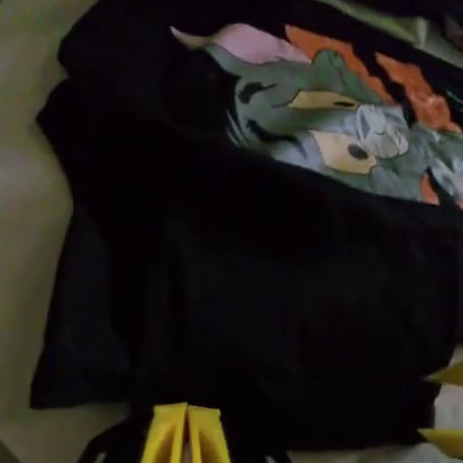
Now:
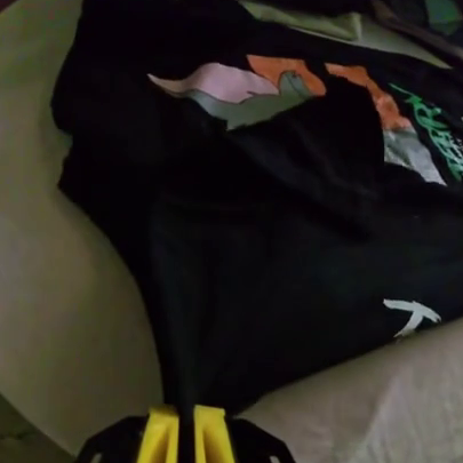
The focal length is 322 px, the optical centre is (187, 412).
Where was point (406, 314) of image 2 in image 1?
moved
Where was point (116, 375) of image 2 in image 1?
[31, 322]
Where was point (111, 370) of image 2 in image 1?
[28, 316]
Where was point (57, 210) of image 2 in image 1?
[30, 142]
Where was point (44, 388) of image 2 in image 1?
out of view
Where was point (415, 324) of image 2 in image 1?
moved
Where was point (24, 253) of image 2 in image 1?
out of view
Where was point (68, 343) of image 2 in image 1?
out of view
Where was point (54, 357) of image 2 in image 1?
out of view
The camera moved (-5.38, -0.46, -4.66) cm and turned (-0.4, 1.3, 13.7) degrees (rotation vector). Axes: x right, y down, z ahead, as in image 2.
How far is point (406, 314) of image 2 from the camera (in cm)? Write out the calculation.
In image 1: it moved, so can't triangulate
Depth ≈ 21.3 cm
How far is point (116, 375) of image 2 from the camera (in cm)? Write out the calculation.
In image 1: (31, 322)
Lens distortion: too large to triangulate
Depth ≈ 21.0 cm
